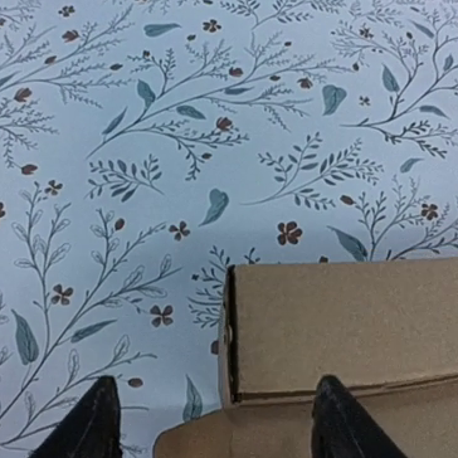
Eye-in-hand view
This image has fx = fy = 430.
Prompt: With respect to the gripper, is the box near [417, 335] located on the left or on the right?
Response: Should be right.

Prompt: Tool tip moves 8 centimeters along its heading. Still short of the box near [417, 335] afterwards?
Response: nope

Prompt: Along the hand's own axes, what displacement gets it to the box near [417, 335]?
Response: Move the gripper 7.6 centimeters to the right, 2.8 centimeters down and 4.4 centimeters forward.

